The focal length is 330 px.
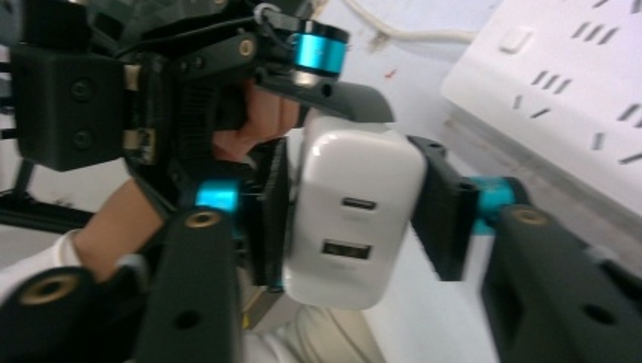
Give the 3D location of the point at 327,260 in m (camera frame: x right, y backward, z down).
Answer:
(0.002, -0.098, 0.024)

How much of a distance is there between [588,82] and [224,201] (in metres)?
0.160

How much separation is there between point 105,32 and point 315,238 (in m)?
0.133

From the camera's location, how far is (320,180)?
91mm

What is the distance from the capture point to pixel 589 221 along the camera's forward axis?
0.151 metres

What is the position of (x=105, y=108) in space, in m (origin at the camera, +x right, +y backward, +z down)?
(-0.088, -0.134, -0.030)

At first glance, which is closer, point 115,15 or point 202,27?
point 202,27

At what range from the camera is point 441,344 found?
7.39 inches

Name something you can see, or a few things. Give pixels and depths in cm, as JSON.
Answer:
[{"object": "power strip", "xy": [559, 83], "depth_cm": 15.2}]

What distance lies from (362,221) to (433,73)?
0.672 ft

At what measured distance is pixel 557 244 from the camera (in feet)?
0.216

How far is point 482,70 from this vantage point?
0.614 feet

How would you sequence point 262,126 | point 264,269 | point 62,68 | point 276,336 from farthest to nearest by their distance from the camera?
point 276,336
point 262,126
point 62,68
point 264,269

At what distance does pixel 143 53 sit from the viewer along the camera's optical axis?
13.5 centimetres

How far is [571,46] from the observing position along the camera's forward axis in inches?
6.01

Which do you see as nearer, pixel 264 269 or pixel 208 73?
pixel 264 269

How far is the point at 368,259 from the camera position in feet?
0.322

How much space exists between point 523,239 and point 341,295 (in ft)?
0.179
